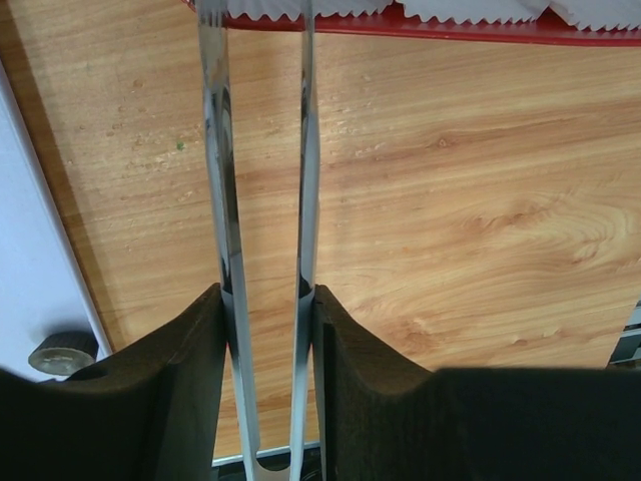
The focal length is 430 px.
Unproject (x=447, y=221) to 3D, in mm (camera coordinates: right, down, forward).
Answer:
(69, -10, 241)

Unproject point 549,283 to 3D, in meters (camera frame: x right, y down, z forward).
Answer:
(0.146, 0.027, 0.286)

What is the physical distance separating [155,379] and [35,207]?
0.17m

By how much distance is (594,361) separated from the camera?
1.156 ft

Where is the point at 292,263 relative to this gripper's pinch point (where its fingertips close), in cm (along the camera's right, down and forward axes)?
(0.2, -0.6, 9.3)

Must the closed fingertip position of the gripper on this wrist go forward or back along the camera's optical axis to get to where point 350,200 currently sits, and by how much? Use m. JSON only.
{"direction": "forward", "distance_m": 0.073}

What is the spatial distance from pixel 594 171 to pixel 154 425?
0.816 feet

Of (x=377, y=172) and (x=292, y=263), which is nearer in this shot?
(x=377, y=172)

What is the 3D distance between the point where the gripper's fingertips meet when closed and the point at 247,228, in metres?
0.08

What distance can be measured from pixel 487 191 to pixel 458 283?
0.07m

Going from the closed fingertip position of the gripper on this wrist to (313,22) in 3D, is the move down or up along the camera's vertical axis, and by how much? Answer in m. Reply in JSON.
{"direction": "up", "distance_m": 0.086}

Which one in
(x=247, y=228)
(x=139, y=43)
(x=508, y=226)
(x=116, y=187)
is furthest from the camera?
(x=508, y=226)

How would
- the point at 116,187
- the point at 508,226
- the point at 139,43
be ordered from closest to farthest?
1. the point at 139,43
2. the point at 116,187
3. the point at 508,226

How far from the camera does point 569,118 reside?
21.4cm

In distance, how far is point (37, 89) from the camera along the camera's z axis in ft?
0.53

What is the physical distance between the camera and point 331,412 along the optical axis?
9.2cm

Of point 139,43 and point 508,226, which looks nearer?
point 139,43

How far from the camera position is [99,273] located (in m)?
0.22

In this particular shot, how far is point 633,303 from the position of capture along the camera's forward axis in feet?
1.03

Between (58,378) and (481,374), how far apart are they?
27.5 centimetres

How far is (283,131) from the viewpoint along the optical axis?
0.19 m

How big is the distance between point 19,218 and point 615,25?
0.840ft

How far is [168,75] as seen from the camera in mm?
169

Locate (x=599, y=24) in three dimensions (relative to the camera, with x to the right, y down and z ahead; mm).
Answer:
(96, -75, 155)

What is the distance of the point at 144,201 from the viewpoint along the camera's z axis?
202 millimetres

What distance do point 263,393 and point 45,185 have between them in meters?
0.21

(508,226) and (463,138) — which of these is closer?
(463,138)
